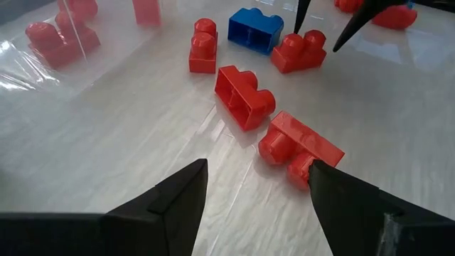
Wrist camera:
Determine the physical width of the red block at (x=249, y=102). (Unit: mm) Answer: I'd put it at 41 millimetres.
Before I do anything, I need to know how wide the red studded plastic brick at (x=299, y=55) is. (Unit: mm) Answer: About 62 millimetres, judging by the image.
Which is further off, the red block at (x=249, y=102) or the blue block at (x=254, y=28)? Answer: The blue block is farther.
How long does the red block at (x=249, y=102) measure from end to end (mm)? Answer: I'd say 67 millimetres.
